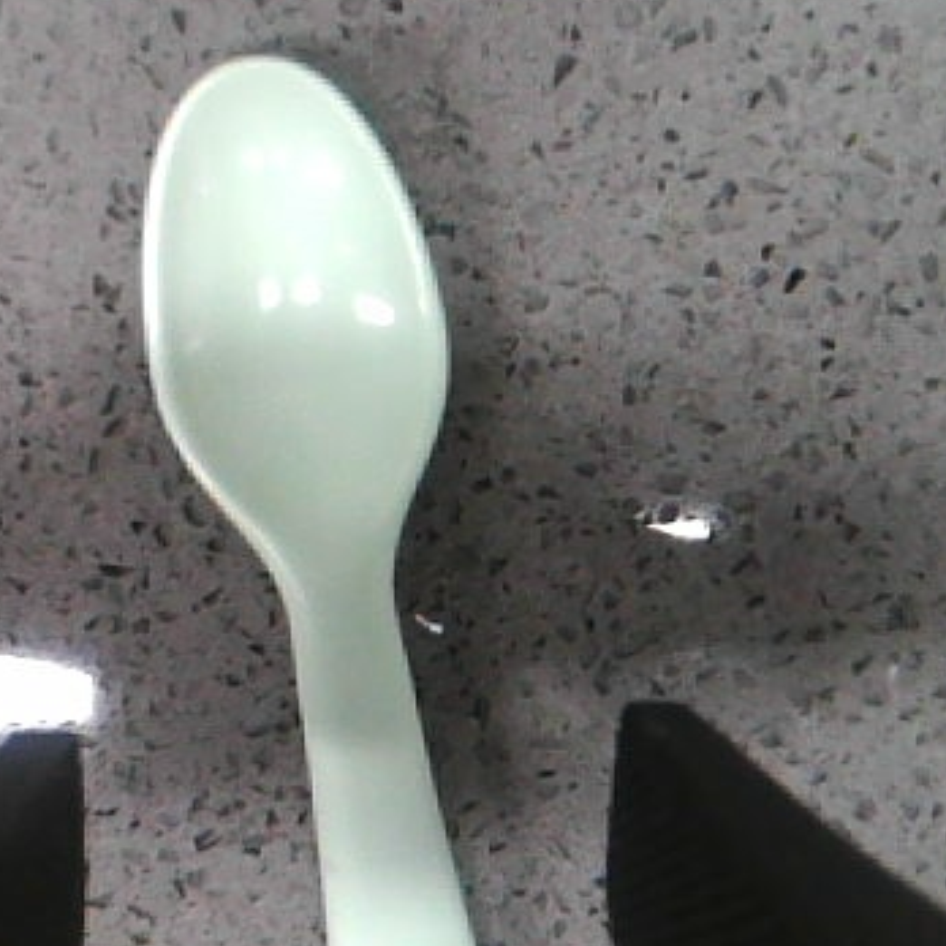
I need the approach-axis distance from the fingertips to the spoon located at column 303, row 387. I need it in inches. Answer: 1.9
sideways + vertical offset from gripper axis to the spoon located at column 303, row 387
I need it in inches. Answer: 0.2 to the left / 0.9 up
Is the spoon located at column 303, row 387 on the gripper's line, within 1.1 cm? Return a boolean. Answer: False
